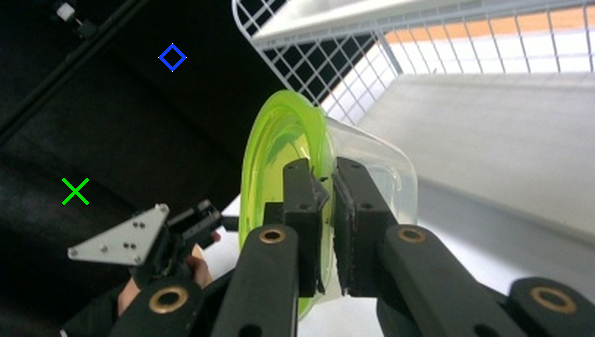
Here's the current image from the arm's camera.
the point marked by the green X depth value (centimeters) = 106.8
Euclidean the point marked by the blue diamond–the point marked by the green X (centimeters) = 56.7
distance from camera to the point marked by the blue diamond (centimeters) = 112.5
